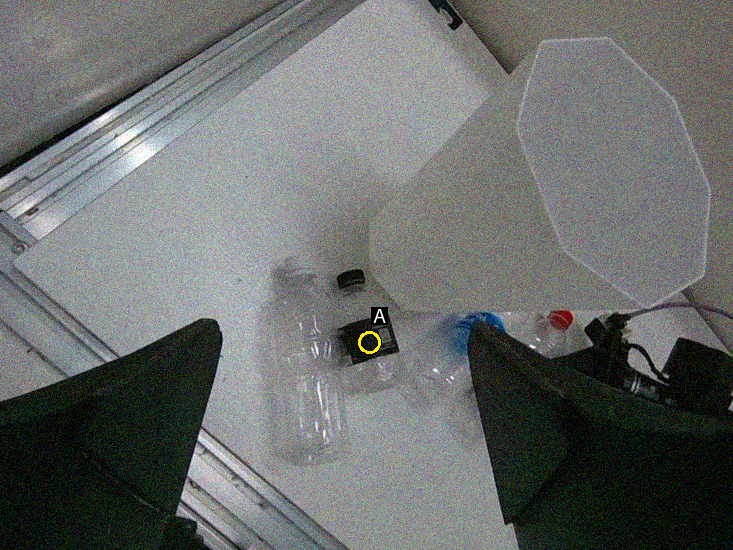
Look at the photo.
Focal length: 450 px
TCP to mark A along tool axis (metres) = 0.165
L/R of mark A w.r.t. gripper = right
